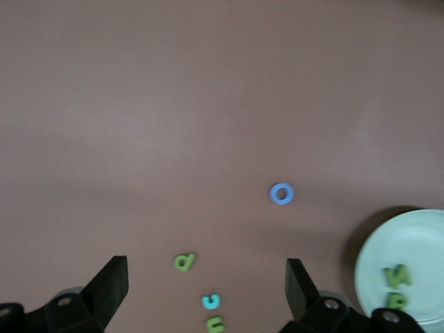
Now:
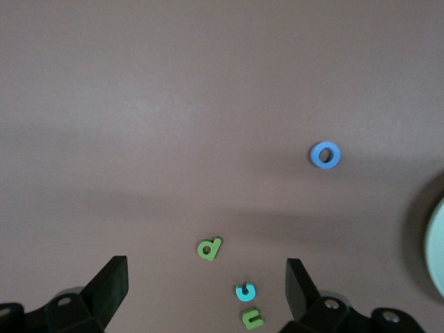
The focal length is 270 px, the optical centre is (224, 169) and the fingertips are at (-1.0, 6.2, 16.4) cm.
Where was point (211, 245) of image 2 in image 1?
[186, 258]
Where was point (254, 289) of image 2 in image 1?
[218, 299]
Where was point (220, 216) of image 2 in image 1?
[196, 235]
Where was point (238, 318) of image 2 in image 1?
[203, 323]
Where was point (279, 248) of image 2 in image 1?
[243, 266]
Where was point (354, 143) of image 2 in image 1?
[305, 186]
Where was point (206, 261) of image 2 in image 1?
[180, 272]
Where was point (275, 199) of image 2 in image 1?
[241, 225]
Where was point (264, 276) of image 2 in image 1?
[228, 289]
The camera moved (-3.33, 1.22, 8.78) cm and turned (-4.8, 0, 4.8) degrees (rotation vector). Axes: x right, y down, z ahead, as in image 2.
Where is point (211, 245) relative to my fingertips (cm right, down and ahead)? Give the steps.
In image 1: (186, 258)
Lens distortion: small
With the camera's turn undone = (186, 258) rotated by (4.8, 0, -4.8) degrees = (193, 236)
Disparity in x = 193 - 211 = -18 px
Pixels from centre = 193 - 224 = -31 px
Depth = (focal length × move right - pixels from centre × move ahead) / disparity = (270 × (-3.33) - (-31) × 8.78) / (-18) = (-899.1 - (-272.18)) / (-18) = -626.92 / (-18) = 34.8 cm
Right of the camera = (x - centre x) × depth / focal length = (211 - 224) × 34.8 / 270 = -1.7 cm
Down from the camera = (y - centre y) × depth / focal length = (245 - 169) × 34.8 / 270 = 9.8 cm
From the fingertips = (right, down, depth) - fingertips = (-1.7, 9.8, 34.8) - (-1.0, 6.2, 16.4) = (-0.7, 3.6, 18.4) cm
Between the fingers? no
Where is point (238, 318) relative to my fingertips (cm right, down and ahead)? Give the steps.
In image 1: (203, 323)
Lens distortion: small
With the camera's turn undone = (203, 323) rotated by (4.8, 0, -4.8) degrees = (215, 295)
Disparity in x = 215 - 238 = -23 px
Pixels from centre = 215 - 224 = -9 px
Depth = (focal length × move right - pixels from centre × move ahead) / disparity = (270 × (-3.33) - (-9) × 8.78) / (-23) = (-899.1 - (-79.02)) / (-23) = -820.08 / (-23) = 35.7 cm
Right of the camera ≈ 1.9 cm
Down from the camera ≈ 19.9 cm
From the fingertips = (right, down, depth) - fingertips = (1.9, 19.9, 35.7) - (-1.0, 6.2, 16.4) = (2.9, 13.7, 19.3) cm
Between the fingers? no
